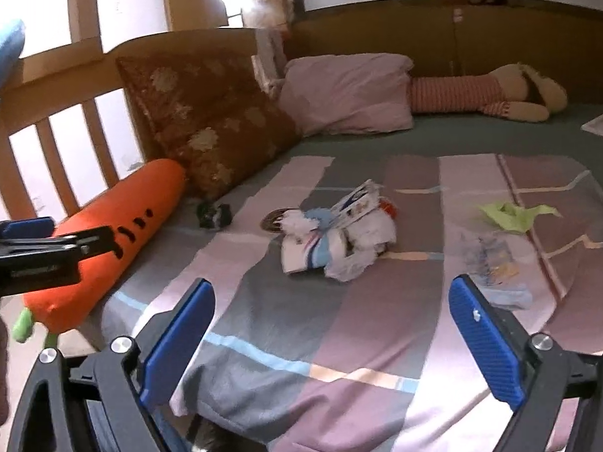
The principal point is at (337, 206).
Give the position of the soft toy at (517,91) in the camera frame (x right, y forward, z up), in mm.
704, 986, 402
